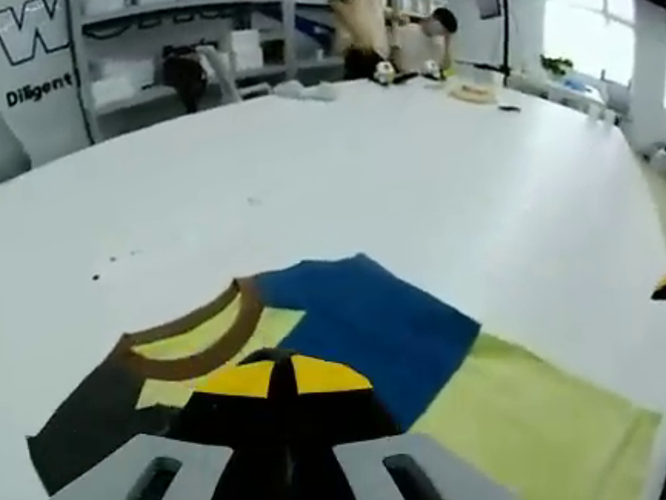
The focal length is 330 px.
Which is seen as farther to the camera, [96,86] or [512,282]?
[96,86]

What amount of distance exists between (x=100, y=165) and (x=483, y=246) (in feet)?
2.359

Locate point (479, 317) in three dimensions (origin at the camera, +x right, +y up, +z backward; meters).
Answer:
(0.135, -0.064, -0.276)

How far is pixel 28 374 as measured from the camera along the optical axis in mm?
181

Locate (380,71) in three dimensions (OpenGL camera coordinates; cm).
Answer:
(21.3, 70.2, -116.5)

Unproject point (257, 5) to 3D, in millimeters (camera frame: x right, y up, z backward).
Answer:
(-587, 2130, -2222)

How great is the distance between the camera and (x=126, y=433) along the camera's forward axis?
0.169 meters

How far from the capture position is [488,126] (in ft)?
2.497

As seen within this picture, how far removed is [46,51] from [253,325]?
247.5 centimetres

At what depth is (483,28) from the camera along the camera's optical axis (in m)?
3.519

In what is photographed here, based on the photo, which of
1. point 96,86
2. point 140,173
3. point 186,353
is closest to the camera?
point 186,353

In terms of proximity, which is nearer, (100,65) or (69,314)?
(69,314)

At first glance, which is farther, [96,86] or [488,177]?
[96,86]

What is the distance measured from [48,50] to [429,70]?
241.9cm

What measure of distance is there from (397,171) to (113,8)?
1874mm

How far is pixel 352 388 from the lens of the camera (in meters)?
0.088

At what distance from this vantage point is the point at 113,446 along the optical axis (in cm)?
15.7

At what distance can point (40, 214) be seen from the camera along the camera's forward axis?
392mm

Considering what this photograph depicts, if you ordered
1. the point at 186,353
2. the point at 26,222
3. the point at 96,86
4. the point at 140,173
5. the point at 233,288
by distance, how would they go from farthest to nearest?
1. the point at 96,86
2. the point at 140,173
3. the point at 26,222
4. the point at 233,288
5. the point at 186,353

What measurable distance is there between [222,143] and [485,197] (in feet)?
1.674

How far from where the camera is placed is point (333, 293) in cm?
29.3

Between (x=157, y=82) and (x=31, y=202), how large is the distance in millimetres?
1904

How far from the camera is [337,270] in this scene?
315mm
